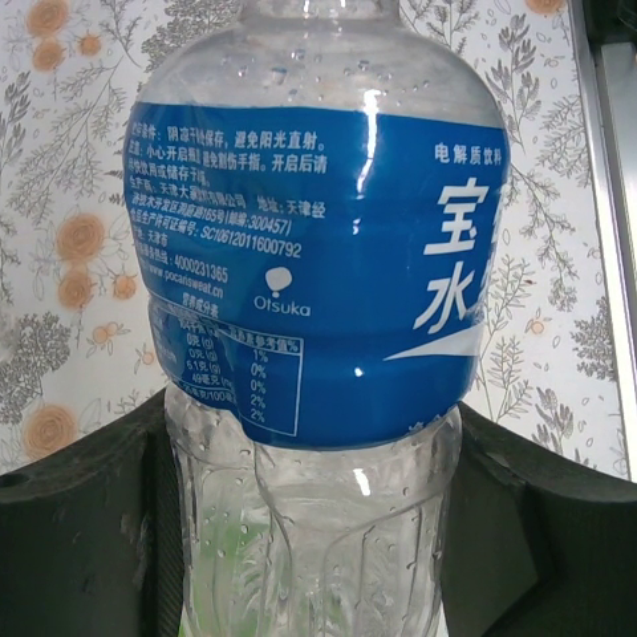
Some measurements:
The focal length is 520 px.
open gripper how much for the blue label at <315, 242>, in cm? Reply in plain English.
Side to side, the width of the blue label at <315, 242> is about 5.1cm.
how far away is the bottle at <317, 153> from the camera in this shot
Answer in cm. Reply in plain English.
From where the picture was taken, the bottle at <317, 153> is about 6.1cm away.
From this vantage point, how far off is the blue label at <315, 242>, in cm? Reply in plain English.
The scene depth at the blue label at <315, 242> is 6.4cm.
